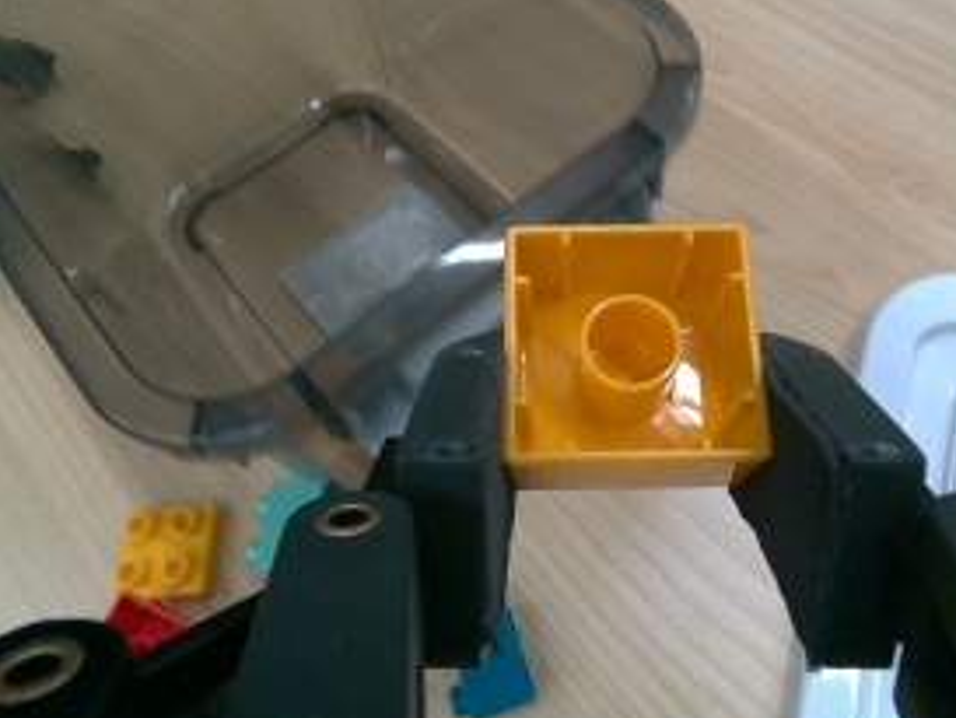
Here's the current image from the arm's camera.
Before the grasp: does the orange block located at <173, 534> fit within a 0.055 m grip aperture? yep
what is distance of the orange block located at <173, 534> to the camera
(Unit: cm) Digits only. 25.9
